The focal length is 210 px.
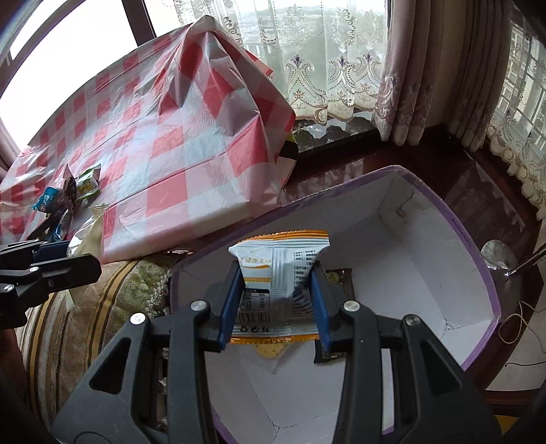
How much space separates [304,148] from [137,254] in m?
0.942

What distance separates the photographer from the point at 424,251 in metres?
0.239

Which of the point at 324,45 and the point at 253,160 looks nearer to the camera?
the point at 253,160

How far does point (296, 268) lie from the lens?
0.107m

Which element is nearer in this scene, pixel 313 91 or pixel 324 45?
pixel 324 45

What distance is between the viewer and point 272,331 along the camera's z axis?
0.107 meters

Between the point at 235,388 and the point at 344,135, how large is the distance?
43.52 inches

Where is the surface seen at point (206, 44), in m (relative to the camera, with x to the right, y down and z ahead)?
(-0.105, -0.252, 0.229)

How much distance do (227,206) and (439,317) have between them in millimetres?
330

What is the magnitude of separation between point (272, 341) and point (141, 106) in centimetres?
52.4

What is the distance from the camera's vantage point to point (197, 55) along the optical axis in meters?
0.252

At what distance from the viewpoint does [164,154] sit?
25.7 centimetres

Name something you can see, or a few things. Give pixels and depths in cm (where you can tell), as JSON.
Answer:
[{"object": "yellow snack", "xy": [270, 352], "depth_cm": 22.0}, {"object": "dark packet", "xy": [333, 356], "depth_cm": 21.0}, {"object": "striped cushion", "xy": [85, 324]}, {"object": "red-and-white checked cloth", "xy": [171, 154], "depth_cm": 25.5}]

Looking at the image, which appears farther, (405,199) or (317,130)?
(317,130)

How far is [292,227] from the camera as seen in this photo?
9.69 inches

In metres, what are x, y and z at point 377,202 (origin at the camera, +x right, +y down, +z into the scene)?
(0.151, -0.014, 0.288)

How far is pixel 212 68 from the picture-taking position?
227mm

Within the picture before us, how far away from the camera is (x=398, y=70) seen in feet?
2.026
